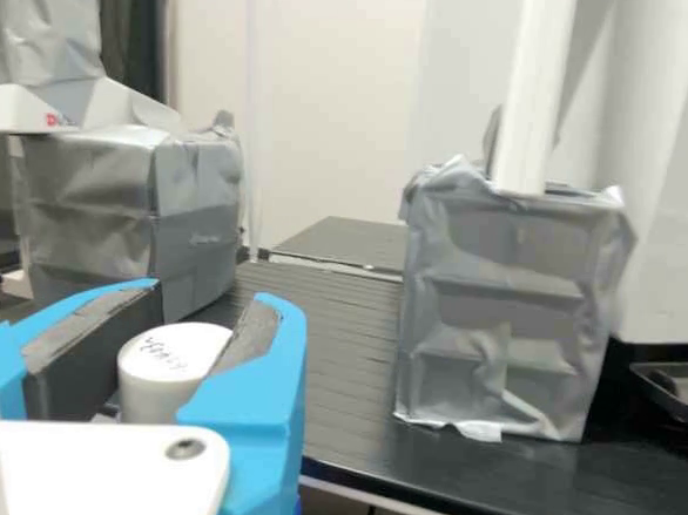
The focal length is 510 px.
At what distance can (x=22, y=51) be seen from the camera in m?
0.275

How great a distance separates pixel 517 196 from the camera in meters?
0.208

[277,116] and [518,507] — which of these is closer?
[518,507]

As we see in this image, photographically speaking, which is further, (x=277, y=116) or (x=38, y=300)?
(x=277, y=116)

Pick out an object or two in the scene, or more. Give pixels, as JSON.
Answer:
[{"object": "white round cap", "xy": [166, 367]}]

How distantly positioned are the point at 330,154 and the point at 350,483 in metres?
1.053

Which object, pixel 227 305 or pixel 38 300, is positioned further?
pixel 227 305

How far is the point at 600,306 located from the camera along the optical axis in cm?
21.8

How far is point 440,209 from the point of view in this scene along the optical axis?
21.7 centimetres

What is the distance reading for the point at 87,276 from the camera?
0.991 ft

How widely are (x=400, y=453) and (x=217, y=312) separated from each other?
7.11 inches

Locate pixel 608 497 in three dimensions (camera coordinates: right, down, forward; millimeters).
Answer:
(103, 94, 199)

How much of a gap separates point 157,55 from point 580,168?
1202 mm

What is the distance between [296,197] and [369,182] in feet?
0.618

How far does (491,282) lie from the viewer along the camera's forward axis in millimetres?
222

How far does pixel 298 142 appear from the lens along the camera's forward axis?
4.010ft

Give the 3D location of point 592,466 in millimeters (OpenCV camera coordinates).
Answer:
(106, 89, 218)

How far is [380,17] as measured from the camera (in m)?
1.110
